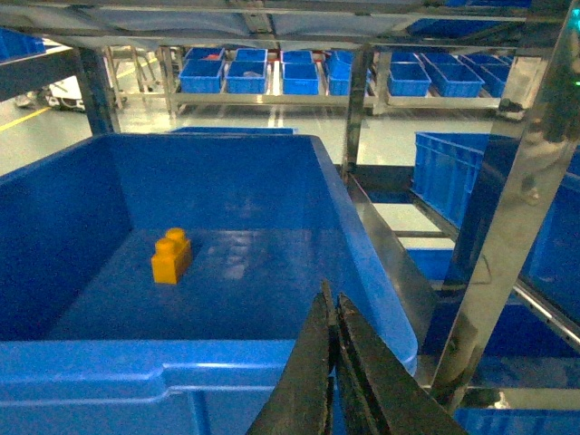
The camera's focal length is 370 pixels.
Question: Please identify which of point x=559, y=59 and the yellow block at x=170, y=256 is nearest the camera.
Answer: point x=559, y=59

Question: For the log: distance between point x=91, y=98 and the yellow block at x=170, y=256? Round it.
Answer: 67 cm

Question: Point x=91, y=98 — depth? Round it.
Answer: 93 cm

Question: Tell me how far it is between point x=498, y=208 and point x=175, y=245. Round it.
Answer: 39 cm

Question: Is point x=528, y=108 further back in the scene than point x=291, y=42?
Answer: nope

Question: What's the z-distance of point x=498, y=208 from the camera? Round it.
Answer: 26 cm

